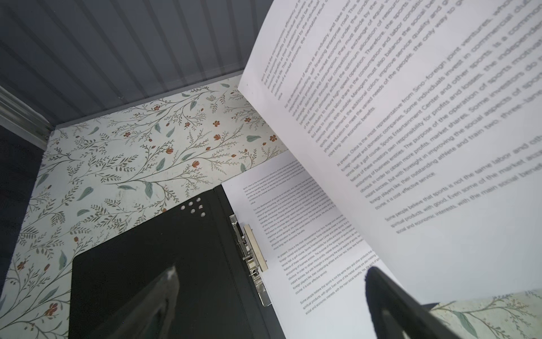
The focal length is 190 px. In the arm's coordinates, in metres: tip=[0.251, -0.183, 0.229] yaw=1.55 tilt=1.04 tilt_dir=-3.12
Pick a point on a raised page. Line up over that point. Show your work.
Raised page: at (411, 132)
Where the gripper would land: (280, 293)
Error right in the image ≈ 0.099 m
Error up in the image ≈ 0.083 m
Image right, in the arm's axes = (cos(yaw), sin(yaw)) = (cos(1.55), sin(1.55)) = (0.021, 1.000)
Image up, in the arm's axes = (-sin(yaw), cos(yaw)) = (-1.000, 0.021)
Move = error right × image right + error up × image up = 0.099 × (0.021, 1.000) + 0.083 × (-1.000, 0.021) = (-0.081, 0.101) m
Target = tip + move = (0.251, -0.183) + (-0.081, 0.101) = (0.170, -0.082) m
Distance to move = √((-0.081)² + 0.101²) = 0.129 m
Lined up before moving (within 0.02 m)? 0.129 ≥ 0.02, so no
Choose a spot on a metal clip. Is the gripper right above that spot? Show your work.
Metal clip: at (252, 255)
Where the gripper would land: (280, 293)
Error right in the image ≈ -0.041 m
Error up in the image ≈ 0.047 m
Image right, in the arm's axes = (cos(yaw), sin(yaw)) = (cos(1.55), sin(1.55)) = (0.021, 1.000)
Image up, in the arm's axes = (-sin(yaw), cos(yaw)) = (-1.000, 0.021)
Move = error right × image right + error up × image up = -0.041 × (0.021, 1.000) + 0.047 × (-1.000, 0.021) = (-0.048, -0.040) m
Target = tip + move = (0.251, -0.183) + (-0.048, -0.040) = (0.203, -0.223) m
Distance to move = √((-0.048)² + (-0.040)²) = 0.062 m
Lined up (within 0.02 m)? 0.062 ≥ 0.02, so no
